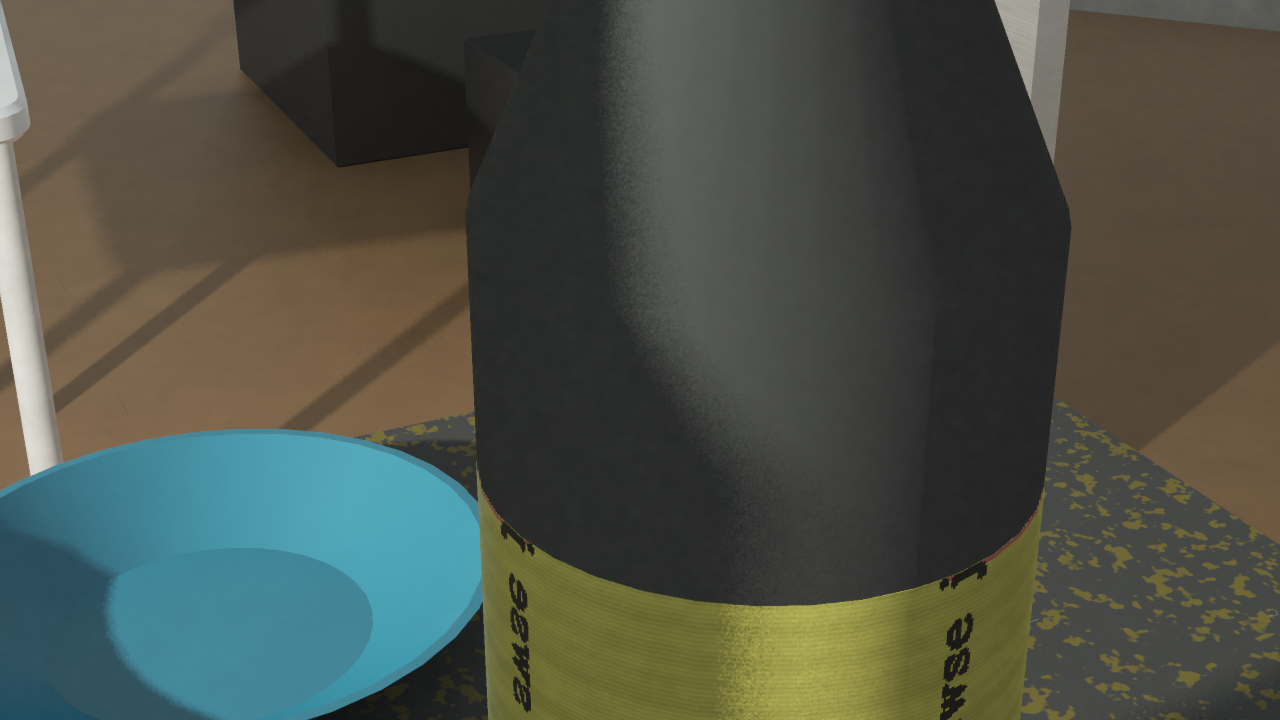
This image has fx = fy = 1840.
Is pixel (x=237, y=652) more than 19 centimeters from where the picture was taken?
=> yes
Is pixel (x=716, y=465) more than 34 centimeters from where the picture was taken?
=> no
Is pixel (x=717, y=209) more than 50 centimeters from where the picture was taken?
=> no
